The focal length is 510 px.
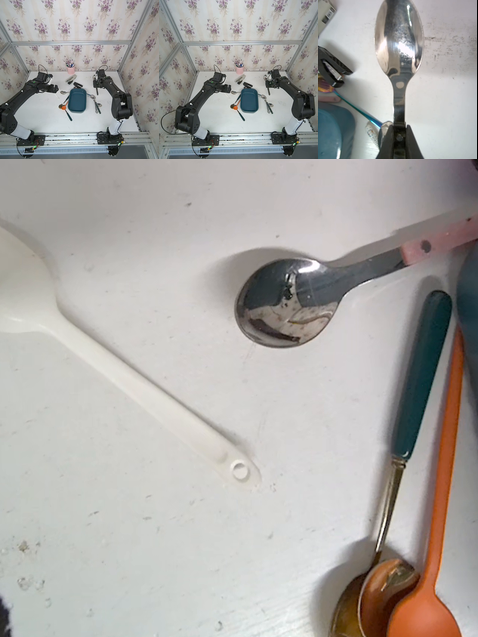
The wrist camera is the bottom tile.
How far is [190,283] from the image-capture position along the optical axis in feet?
0.81

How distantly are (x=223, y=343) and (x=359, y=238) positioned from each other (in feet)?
0.29

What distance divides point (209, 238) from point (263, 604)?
170 millimetres

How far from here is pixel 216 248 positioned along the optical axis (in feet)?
0.82

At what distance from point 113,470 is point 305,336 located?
10.8 centimetres

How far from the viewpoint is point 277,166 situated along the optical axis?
0.25 metres

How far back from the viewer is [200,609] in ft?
0.85

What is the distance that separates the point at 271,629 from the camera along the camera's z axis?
26.5cm

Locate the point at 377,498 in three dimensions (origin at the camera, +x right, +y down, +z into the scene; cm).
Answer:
(7.2, 4.7, 26.9)

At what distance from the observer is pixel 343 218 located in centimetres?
25.7

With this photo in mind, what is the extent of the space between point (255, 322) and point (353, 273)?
0.216ft

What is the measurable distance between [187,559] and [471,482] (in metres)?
0.15

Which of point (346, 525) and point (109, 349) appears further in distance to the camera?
point (346, 525)

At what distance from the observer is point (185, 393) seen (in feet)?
0.83

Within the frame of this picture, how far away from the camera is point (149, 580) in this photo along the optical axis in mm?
255

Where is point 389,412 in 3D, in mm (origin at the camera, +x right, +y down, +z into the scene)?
(79, 6, 267)

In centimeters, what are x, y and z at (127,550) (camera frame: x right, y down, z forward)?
(-5.2, 6.5, 25.3)

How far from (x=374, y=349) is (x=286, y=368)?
4.8cm

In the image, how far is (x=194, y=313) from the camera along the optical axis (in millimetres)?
250
